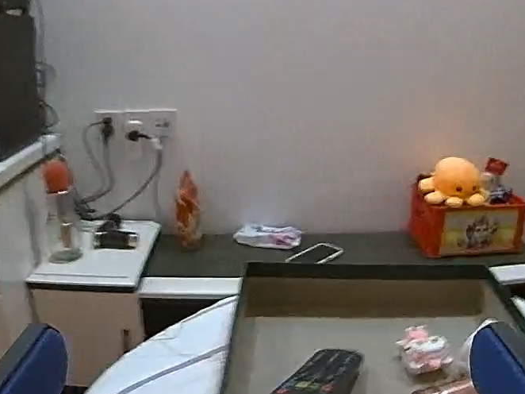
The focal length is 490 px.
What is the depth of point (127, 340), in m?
1.177
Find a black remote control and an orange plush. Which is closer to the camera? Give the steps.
Black remote control: pixel (322, 384), depth ≈ 33.3 cm
Orange plush: pixel (454, 183), depth ≈ 129.6 cm
Depths: 33.3 < 129.6
Answer: black remote control
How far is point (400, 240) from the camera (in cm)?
146.6
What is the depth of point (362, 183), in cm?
149.2
